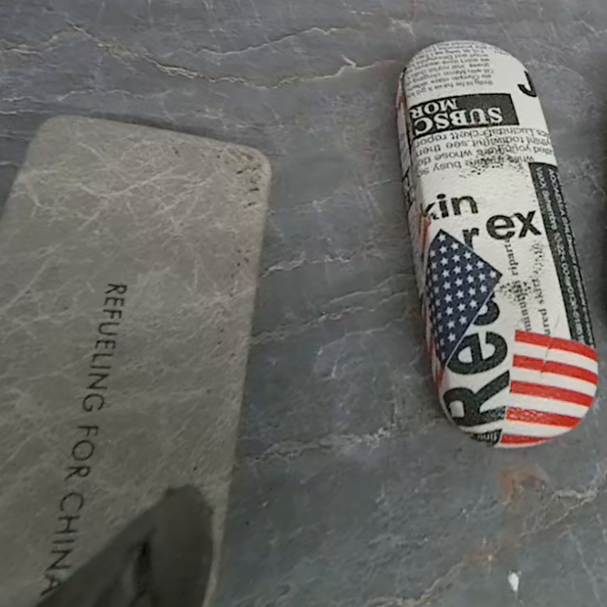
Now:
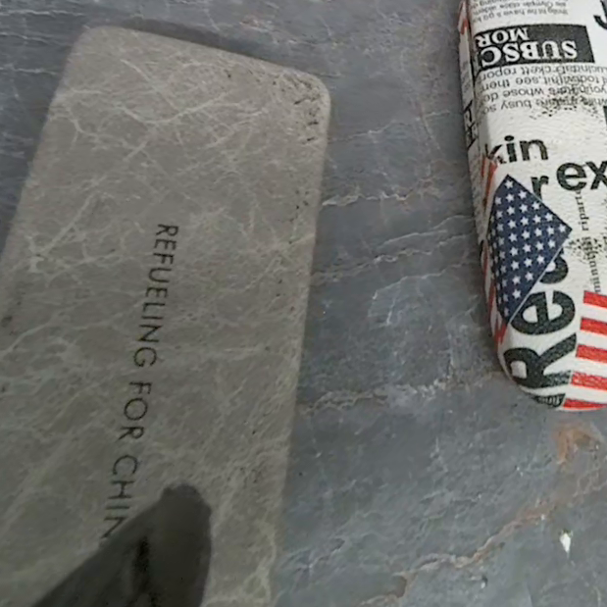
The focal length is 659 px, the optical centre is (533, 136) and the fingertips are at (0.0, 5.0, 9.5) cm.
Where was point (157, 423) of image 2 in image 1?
[103, 462]
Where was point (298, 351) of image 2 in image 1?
[239, 394]
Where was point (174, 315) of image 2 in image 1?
[121, 364]
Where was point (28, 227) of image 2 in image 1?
out of view
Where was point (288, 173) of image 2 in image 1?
[230, 234]
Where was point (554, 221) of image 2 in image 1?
[485, 268]
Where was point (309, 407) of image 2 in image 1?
[255, 458]
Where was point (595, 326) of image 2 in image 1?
[527, 362]
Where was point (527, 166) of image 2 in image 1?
[458, 220]
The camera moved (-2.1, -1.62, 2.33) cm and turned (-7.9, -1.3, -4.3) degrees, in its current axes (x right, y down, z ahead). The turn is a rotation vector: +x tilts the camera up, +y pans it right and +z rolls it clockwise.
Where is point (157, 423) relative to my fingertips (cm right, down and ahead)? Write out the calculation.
In image 1: (103, 462)
Lens distortion: small
Without the rotation = (103, 462) rotated by (7.9, 1.3, 4.3) degrees = (127, 322)
Disparity in y = 322 - 423 = -101 px
Pixels from centre = 322 - 136 = 186 px
Depth = (focal length · move down - pixels from centre · move ahead) / disparity = (659 · (-1.62) - 186 · 2.33) / (-101) = (-1067.58 - 433.38) / (-101) = -1500.96 / (-101) = 14.9 cm
Right of the camera ≈ -8.5 cm
Down from the camera ≈ 6.1 cm
Offset = (right, down, depth) - fingertips = (-8.5, 6.1, 14.9) - (0.0, 5.0, 9.5) = (-8.5, 1.1, 5.4) cm
Would the fingertips close on that exact spot? no
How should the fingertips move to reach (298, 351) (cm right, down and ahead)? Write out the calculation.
In image 1: (239, 394)
Lens distortion: small
Without the rotation = (239, 394) rotated by (7.9, 1.3, 4.3) degrees = (254, 271)
Disparity in y = 271 - 351 = -80 px
Pixels from centre = 271 - 136 = 135 px
Depth = (focal length · move down - pixels from centre · move ahead) / disparity = (659 · (-1.62) - 135 · 2.33) / (-80) = (-1067.58 - 314.55) / (-80) = -1382.13 / (-80) = 17.3 cm
Right of the camera ≈ -6.1 cm
Down from the camera ≈ 5.3 cm
Offset = (right, down, depth) - fingertips = (-6.1, 5.3, 17.3) - (0.0, 5.0, 9.5) = (-6.1, 0.3, 7.8) cm
Would the fingertips close on that exact spot? no
